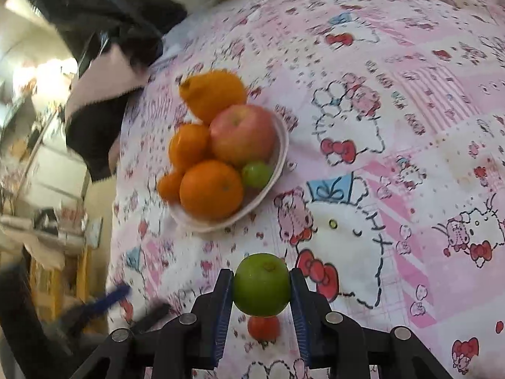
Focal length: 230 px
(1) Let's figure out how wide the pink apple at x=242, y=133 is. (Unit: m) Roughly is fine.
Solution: 0.08 meters
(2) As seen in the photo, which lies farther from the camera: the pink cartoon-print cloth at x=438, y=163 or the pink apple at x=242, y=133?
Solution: the pink apple
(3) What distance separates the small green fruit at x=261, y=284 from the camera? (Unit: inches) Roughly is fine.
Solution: 4 inches
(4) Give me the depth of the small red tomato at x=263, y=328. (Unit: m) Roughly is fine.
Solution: 0.20 meters
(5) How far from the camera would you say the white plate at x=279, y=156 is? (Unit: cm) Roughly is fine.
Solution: 26 centimeters
